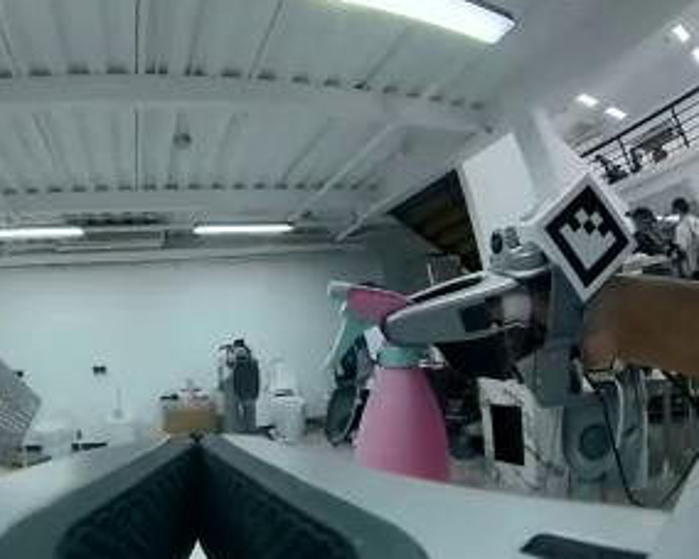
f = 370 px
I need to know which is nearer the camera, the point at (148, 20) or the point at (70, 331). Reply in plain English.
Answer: Depth-wise, of the point at (148, 20) and the point at (70, 331), the nearer is the point at (148, 20).
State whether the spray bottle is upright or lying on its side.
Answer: Upright
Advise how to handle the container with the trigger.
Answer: Grip it firmly around the body or neck, keep it upright and avoid squeezing the trigger by accident.
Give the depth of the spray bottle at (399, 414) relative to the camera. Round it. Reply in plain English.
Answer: The spray bottle at (399, 414) appears at a camera distance of 1 ft.
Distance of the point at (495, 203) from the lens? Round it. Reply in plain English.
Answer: The distance between the camera and the point at (495, 203) comes out to 12 ft.
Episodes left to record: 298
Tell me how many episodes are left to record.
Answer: 298 episodes
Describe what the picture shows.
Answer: A wrist-camera view of a workshop-like room shows a pink spray bottle held by a grey gripper bearing a black-and-white marker, with another gripper's jaws in the foreground.
